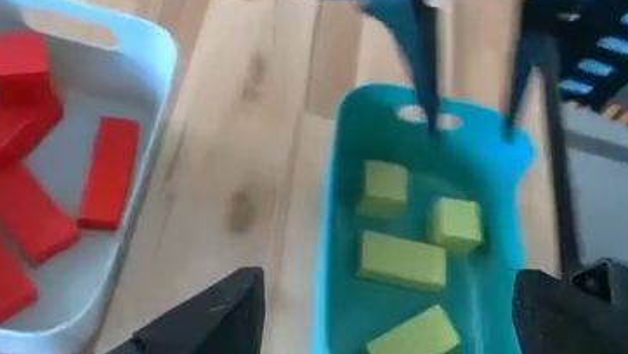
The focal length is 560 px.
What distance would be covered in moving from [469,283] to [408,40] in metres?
0.192

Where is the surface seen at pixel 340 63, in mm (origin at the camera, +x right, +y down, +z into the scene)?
(23, -96, 479)

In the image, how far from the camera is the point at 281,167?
0.413m

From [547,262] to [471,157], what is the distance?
0.108 meters

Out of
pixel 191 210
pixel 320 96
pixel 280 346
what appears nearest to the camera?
pixel 280 346

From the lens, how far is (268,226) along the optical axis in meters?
0.386

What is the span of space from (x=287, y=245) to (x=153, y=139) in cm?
11.3

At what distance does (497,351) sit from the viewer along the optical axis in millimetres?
364

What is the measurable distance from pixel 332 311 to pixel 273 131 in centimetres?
14.3

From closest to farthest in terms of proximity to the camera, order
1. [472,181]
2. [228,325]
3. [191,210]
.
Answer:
[228,325] < [191,210] < [472,181]

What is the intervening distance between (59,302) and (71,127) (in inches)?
4.70

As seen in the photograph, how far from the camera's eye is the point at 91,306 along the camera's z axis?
267 mm

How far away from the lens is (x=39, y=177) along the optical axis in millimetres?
360

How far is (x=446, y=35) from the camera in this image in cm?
53.3

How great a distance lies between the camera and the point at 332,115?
0.449 metres

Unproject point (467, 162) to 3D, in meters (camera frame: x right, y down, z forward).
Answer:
(0.115, -0.011, 0.414)

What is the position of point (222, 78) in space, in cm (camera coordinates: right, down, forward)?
(-6.9, -7.5, 44.0)

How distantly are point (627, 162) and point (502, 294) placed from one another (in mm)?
1673

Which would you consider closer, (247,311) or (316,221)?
(247,311)

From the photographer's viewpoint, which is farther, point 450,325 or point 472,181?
point 472,181

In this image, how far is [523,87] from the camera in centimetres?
28.7

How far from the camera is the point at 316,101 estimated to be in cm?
45.2

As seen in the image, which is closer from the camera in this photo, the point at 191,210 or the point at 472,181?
the point at 191,210
